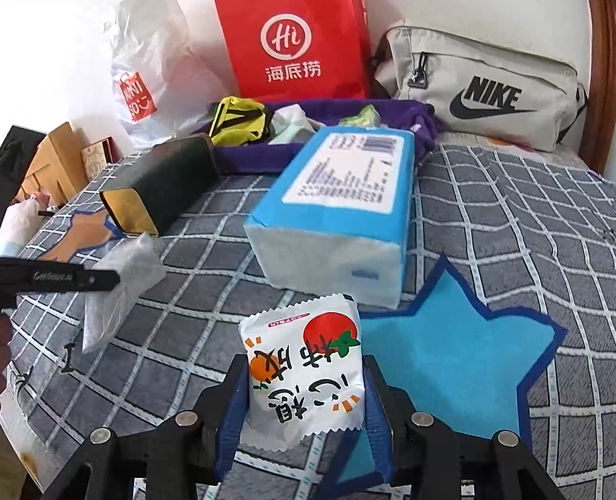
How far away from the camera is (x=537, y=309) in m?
0.141

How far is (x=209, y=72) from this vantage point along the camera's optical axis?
46.3 centimetres

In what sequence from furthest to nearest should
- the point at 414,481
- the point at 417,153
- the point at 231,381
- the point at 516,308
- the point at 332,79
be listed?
the point at 332,79 > the point at 417,153 > the point at 516,308 > the point at 231,381 > the point at 414,481

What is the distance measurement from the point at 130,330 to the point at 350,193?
0.181 metres

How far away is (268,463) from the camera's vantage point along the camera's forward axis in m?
0.113

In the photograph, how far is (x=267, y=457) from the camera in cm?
11.6

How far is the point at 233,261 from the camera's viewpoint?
0.227m

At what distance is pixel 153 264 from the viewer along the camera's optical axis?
22.3 cm

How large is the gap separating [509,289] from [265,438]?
0.170m

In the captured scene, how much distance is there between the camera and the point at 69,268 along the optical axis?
0.142 metres

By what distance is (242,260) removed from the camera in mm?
226

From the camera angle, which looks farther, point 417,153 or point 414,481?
point 417,153

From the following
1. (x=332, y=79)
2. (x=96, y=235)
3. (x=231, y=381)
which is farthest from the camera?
(x=332, y=79)

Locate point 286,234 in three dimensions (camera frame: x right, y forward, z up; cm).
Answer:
(-1.1, 16.0, 0.9)

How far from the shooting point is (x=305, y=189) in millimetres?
180

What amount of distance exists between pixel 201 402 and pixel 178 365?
3.73 inches

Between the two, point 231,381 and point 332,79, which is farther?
point 332,79

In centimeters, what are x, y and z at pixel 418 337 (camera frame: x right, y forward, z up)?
(6.2, 15.2, -4.7)

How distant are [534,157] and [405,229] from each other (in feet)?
1.148

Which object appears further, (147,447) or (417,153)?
(417,153)

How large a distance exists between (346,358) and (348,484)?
2.41 inches

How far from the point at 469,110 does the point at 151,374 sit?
19.39 inches

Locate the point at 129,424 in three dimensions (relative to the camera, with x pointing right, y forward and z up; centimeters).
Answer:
(-10.9, 13.1, -10.1)
